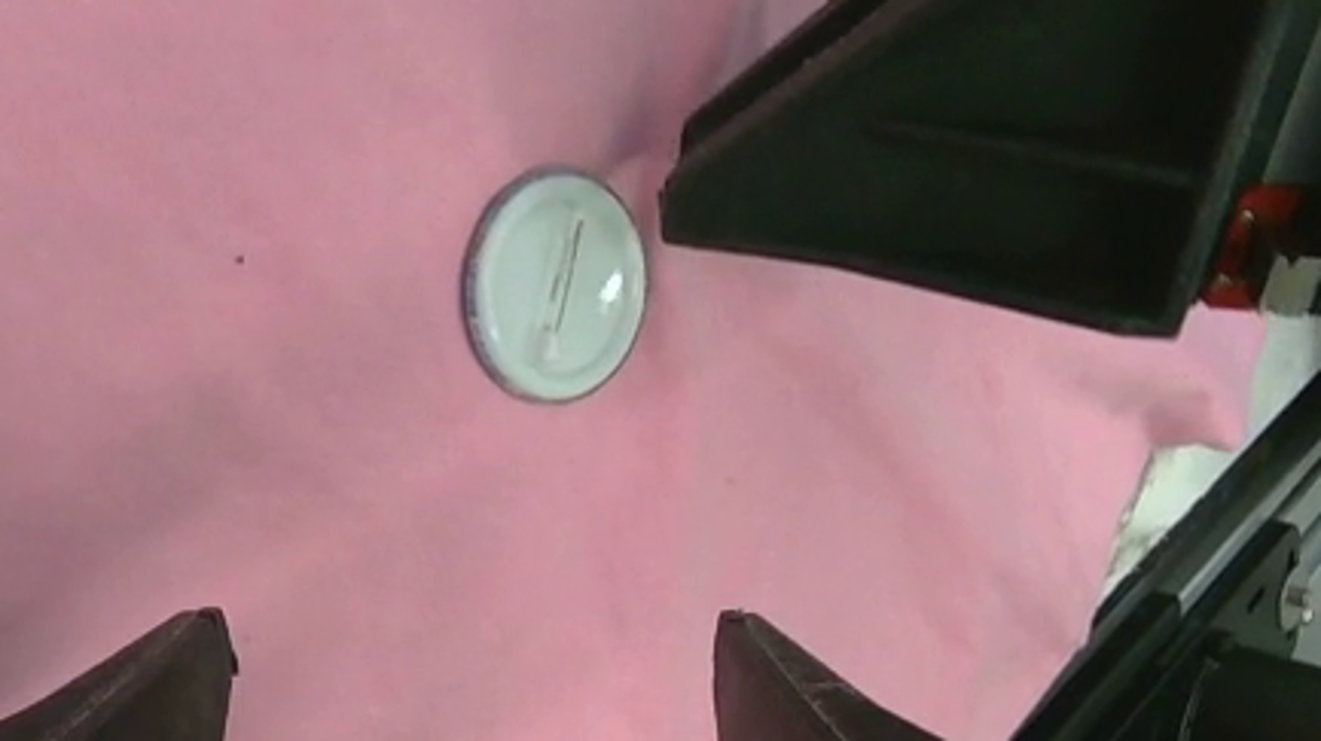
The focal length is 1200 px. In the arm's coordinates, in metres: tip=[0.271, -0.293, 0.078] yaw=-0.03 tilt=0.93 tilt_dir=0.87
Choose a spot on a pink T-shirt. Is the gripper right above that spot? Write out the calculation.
Pink T-shirt: pixel (32, 123)
Going straight down, the gripper lands at: (247, 554)
Error right in the picture ≈ -0.030 m
Error up in the picture ≈ 0.065 m
Picture right, in the arm's axes = (cos(yaw), sin(yaw)) = (cos(-0.03), sin(-0.03)) = (1.000, -0.030)
Picture up, in the arm's axes = (-sin(yaw), cos(yaw)) = (0.030, 1.000)
Move = error right × picture right + error up × picture up = -0.030 × (1.000, -0.030) + 0.065 × (0.030, 1.000) = (-0.028, 0.066) m
New position = tip + move = (0.271, -0.293) + (-0.028, 0.066) = (0.243, -0.227) m
Distance to move = √((-0.028)² + 0.066²) = 0.072 m
Lined up (within 0.02 m)? 0.072 ≥ 0.02, so no
